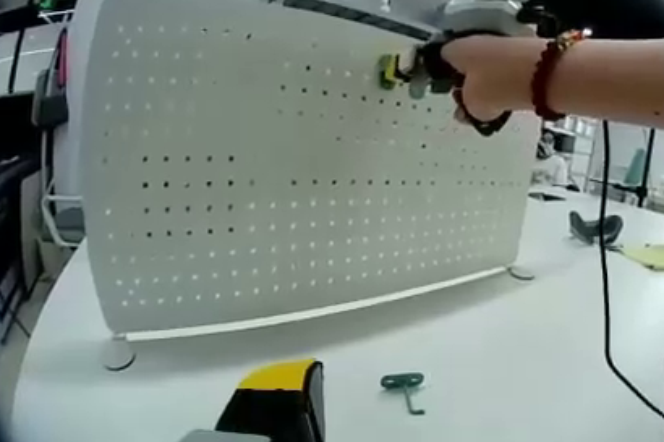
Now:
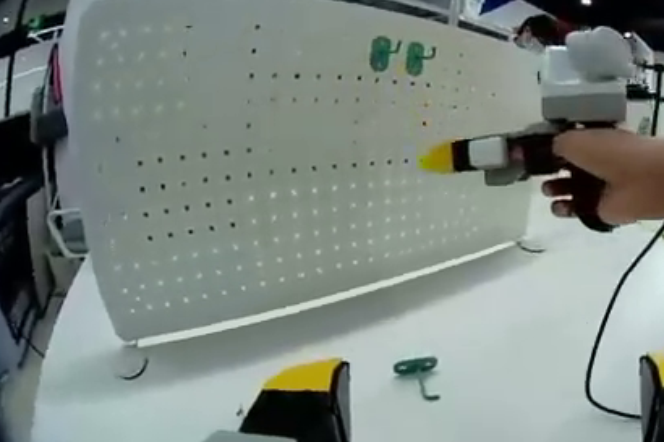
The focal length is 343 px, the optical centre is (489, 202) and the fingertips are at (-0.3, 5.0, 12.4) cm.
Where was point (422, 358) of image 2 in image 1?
[409, 374]
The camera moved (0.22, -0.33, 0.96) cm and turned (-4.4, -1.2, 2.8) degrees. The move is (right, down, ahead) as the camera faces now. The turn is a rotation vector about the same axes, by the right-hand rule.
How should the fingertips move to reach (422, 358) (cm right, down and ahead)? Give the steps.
Same point in image 1: (409, 374)
Lens distortion: too large to triangulate
Estimated depth ≈ 30.5 cm
Right of the camera ≈ -6.5 cm
Down from the camera ≈ 15.2 cm
Offset = (right, down, depth) - fingertips = (-6.5, 15.2, 30.5) - (-0.3, 5.0, 12.4) = (-6.2, 10.2, 18.1) cm
Between the fingers? no
